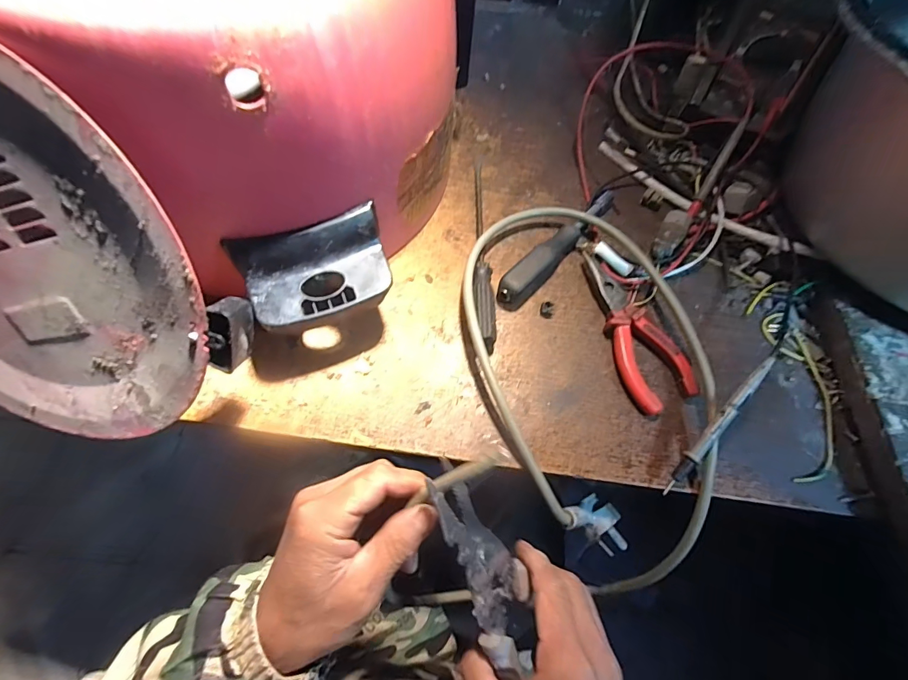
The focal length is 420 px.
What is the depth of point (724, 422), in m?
0.294
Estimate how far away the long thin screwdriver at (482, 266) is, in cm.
38.2
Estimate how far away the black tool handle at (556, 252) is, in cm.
38.7
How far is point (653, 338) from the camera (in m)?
0.343
